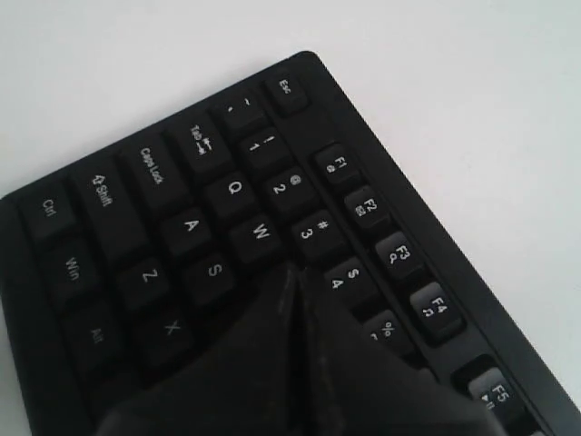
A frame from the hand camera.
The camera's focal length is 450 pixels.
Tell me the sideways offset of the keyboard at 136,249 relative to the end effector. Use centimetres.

left by 5.3

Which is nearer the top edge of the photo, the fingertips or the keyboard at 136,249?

the keyboard at 136,249

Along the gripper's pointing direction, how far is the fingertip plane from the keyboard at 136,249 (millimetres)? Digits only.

36

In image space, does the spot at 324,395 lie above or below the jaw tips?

below

